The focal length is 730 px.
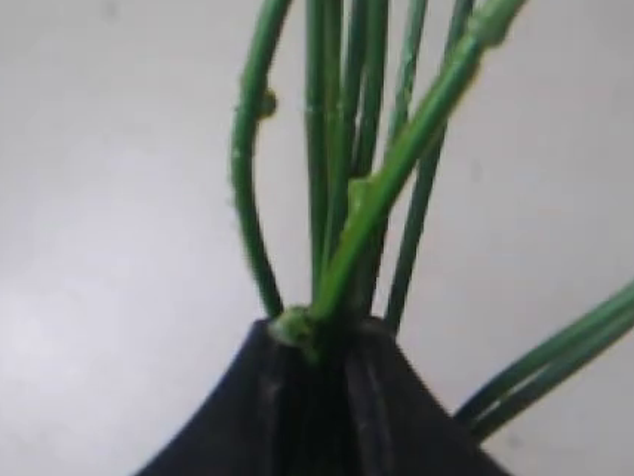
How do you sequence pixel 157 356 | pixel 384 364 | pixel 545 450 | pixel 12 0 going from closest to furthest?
pixel 384 364 < pixel 545 450 < pixel 157 356 < pixel 12 0

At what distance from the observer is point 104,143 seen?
0.35m

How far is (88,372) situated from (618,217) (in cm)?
22.5

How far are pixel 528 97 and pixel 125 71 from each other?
196 mm

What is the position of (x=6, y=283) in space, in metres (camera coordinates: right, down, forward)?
(-0.145, 0.021, 0.347)

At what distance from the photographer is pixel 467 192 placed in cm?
29.2

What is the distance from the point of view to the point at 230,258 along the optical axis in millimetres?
315

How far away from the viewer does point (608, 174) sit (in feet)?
0.91

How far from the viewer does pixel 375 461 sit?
0.08 m

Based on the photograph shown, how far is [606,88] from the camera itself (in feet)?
0.94

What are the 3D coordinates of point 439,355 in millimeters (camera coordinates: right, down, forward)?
(46, 44, 279)

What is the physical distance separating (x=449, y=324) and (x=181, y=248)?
121mm

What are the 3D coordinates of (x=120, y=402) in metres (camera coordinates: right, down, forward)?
(-0.081, 0.068, 0.312)

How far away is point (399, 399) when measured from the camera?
9.2 centimetres

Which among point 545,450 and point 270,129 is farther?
point 270,129

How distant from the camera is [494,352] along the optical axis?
0.27 m

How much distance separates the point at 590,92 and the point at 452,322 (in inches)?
4.19

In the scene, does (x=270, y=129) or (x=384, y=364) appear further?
(x=270, y=129)

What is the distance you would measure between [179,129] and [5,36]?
13.0 cm

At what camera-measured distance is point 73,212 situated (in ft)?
1.14

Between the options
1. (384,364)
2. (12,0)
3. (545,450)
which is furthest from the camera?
(12,0)

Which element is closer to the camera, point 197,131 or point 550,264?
point 550,264

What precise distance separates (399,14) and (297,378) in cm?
25.7
